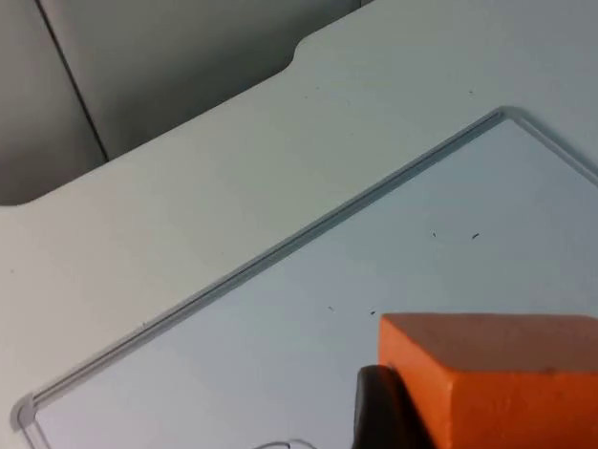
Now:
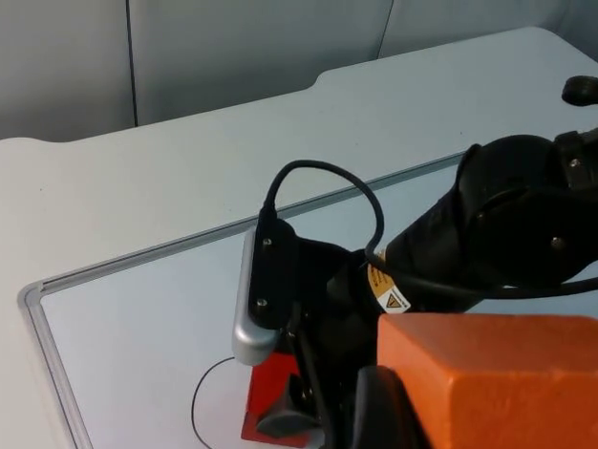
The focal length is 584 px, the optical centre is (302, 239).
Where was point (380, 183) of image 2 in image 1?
[387, 187]
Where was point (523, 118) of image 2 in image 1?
[538, 56]
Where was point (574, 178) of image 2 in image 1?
moved
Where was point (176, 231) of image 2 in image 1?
[167, 296]
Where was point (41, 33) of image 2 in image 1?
out of view
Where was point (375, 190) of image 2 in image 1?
[379, 194]
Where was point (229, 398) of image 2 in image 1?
out of view
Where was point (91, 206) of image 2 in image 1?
[69, 284]
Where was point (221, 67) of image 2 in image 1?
[182, 66]
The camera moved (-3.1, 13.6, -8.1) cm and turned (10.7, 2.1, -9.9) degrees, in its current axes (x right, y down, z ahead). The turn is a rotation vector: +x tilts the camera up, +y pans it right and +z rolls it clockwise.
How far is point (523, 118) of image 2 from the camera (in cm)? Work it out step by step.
Same point in image 1: (538, 56)
Lens distortion: small
Corrected for the turn = (538, 56) rotated by (-10.7, -2.1, 9.9) degrees = (524, 210)
Disparity in y = 210 − 118 = 92 px
Pixels from centre = 210 − 239 = -29 px
Depth = (focal length × move down − pixels from centre × move ahead) / disparity = (584 × 13.6 − (-29) × (-8.1)) / 92 = (7942.4 − 234.9) / 92 = 7707.5 / 92 = 83.8 cm
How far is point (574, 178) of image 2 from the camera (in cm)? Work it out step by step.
Same point in image 1: it moved, so can't triangulate
Depth ≈ 27.3 cm
